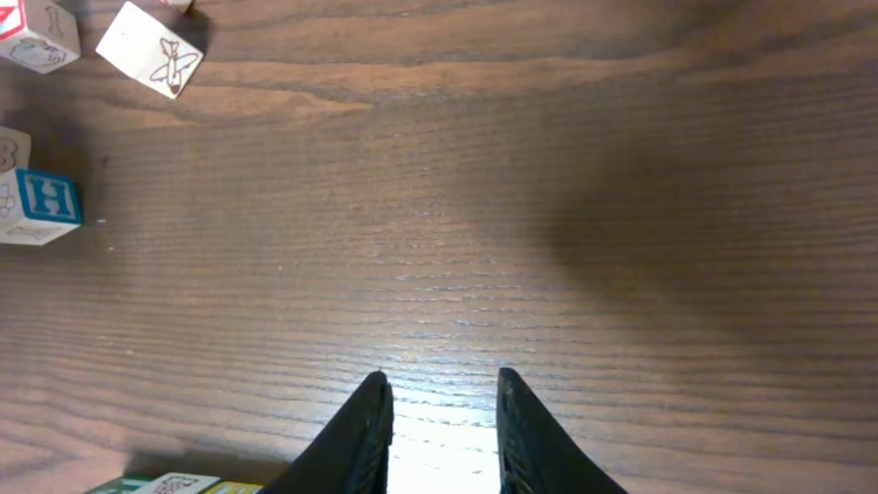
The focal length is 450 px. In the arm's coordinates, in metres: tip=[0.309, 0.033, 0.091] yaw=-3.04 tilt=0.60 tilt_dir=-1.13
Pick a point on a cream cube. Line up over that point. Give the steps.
Cream cube: at (147, 52)
Spot straight below the gripper: (487, 355)
Gap right in the picture ≈ -0.162 m
Gap up in the picture ≈ 0.141 m
Picture right, in the arm's axes = (cos(yaw), sin(yaw)) = (cos(-3.04), sin(-3.04)) = (-0.995, -0.101)
Picture up, in the arm's axes = (-sin(yaw), cos(yaw)) = (0.101, -0.995)
Move = gap right × picture right + gap up × picture up = -0.162 × (-0.995, -0.101) + 0.141 × (0.101, -0.995) = (0.175, -0.124) m
Goal = tip + move = (0.309, 0.033) + (0.175, -0.124) = (0.484, -0.091) m
Length of the move = √(0.175² + (-0.124)²) = 0.214 m
Lined up before moving (within 0.02 m)? 0.214 ≥ 0.02, so no
